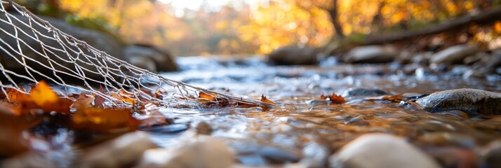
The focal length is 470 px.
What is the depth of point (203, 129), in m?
0.62
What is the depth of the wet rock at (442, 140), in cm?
55.9
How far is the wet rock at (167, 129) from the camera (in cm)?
61.2
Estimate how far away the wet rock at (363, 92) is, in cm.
104.7
